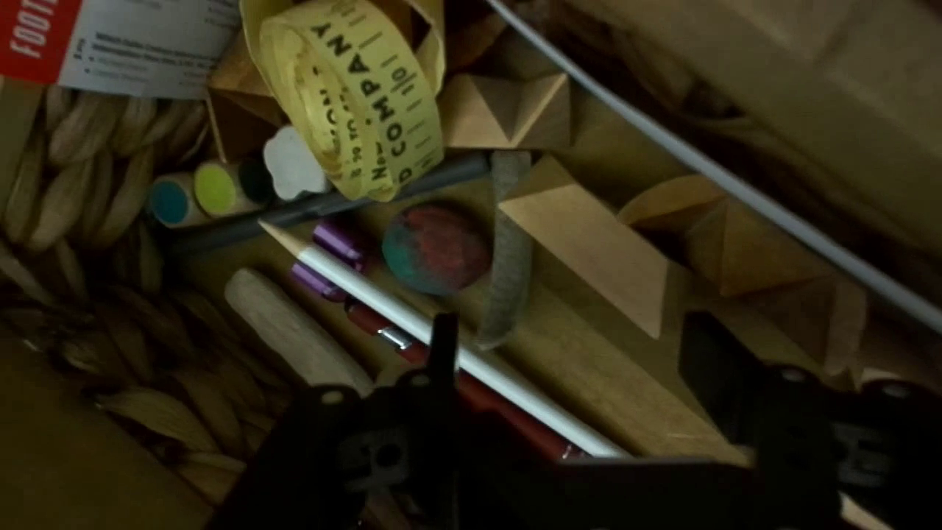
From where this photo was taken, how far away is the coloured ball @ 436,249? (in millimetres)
Somewhere near 178 millimetres.

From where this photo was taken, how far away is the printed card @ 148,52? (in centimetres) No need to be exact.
Approximately 14 centimetres.

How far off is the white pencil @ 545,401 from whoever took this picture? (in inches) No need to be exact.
About 7 inches from the camera.

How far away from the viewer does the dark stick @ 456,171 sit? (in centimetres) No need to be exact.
The dark stick @ 456,171 sits about 17 centimetres away.

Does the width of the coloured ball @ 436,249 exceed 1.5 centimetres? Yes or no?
yes

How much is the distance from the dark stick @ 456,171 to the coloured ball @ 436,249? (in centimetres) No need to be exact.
About 3 centimetres apart.

